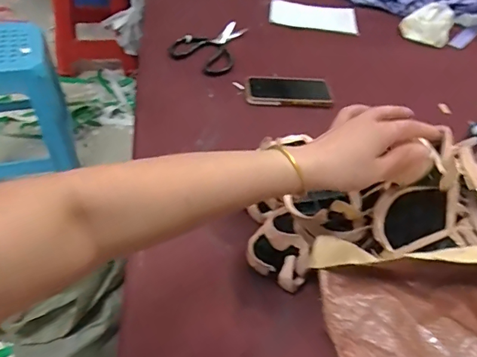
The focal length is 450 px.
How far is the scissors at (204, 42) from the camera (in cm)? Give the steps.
Edges: (168, 53), (247, 29)
Physical size across the line of sight ≈ 17.9 cm
Size in the image = √((247 - 168)² + (53 - 29)²) = 83 px
Depth = focal length × physical size / size in the image = 450 × 17.9 / 83 = 97.0 cm
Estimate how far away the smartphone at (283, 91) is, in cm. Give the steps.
Edges: (244, 91), (330, 93)
Physical size across the line of sight ≈ 16.6 cm
Size in the image = √((330 - 244)² + (93 - 91)²) = 86 px
Depth = focal length × physical size / size in the image = 450 × 16.6 / 86 = 86.9 cm
